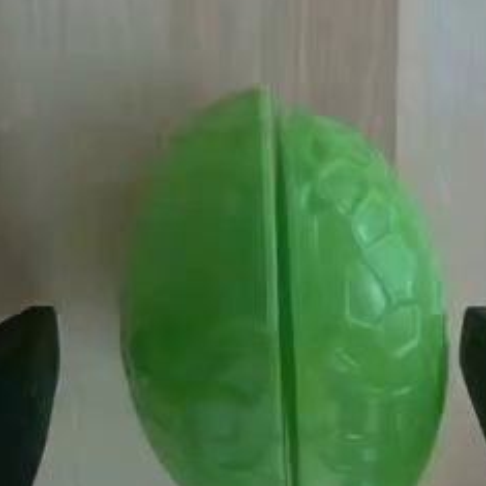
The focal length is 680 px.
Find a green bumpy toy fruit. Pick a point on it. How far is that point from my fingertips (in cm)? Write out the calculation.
Where the fingertips would meet: at (279, 337), depth ≈ 10.9 cm
Green bumpy toy fruit: at (286, 344), depth ≈ 8.4 cm
Forward = object depth - fingertip depth = 8.4 - 10.9 = -2.5 cm
Right of the fingertips ≈ -0.2 cm
Down from the fingertips ≈ -0.3 cm
Straight-line distance = √(forward² + right² + down²) = √((-2.5)² + (-0.2)² + (-0.3)²) = 2.5 cm
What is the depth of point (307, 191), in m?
0.085
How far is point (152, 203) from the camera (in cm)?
9.3
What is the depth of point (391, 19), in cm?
12.6
